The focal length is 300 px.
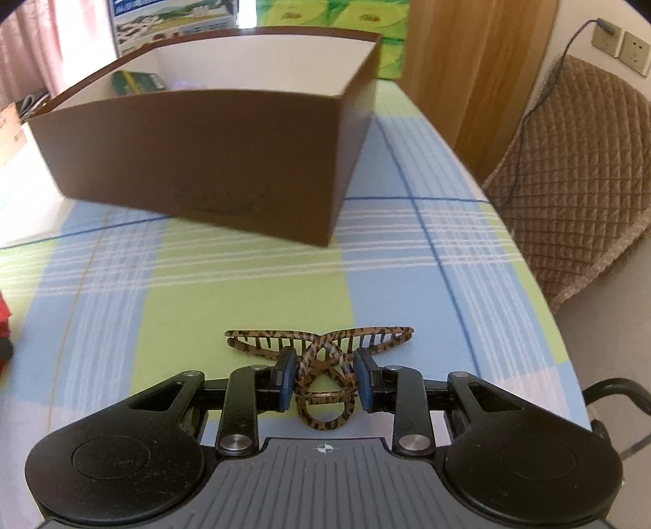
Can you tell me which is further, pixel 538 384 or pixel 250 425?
pixel 538 384

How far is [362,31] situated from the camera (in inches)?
10.46

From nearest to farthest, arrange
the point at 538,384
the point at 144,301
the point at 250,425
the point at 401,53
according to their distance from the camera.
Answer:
1. the point at 250,425
2. the point at 538,384
3. the point at 144,301
4. the point at 401,53

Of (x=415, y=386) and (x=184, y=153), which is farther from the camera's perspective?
(x=184, y=153)

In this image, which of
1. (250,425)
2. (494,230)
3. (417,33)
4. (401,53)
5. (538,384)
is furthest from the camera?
(417,33)

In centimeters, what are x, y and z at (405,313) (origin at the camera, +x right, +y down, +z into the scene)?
(5.5, 2.2, 20.0)

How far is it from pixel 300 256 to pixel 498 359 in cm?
16.2

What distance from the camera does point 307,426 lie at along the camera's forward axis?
0.471 feet

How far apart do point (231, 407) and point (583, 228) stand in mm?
698

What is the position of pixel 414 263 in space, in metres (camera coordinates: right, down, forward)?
(0.069, -0.014, 0.226)

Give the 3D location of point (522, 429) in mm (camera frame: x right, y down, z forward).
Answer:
(46, 34, 54)

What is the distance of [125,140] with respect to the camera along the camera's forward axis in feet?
0.582

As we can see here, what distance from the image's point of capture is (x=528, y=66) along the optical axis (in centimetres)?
51.1

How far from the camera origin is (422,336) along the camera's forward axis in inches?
7.50

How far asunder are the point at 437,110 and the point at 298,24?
41.7cm

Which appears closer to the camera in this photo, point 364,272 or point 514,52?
point 364,272

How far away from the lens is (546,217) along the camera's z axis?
0.568 m

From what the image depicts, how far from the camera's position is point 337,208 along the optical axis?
0.719ft

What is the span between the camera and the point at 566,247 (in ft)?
1.669

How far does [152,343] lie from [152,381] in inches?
1.08

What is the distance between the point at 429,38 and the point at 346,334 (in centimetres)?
68.3

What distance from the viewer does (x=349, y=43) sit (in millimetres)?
281

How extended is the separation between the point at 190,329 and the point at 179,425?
0.453 feet
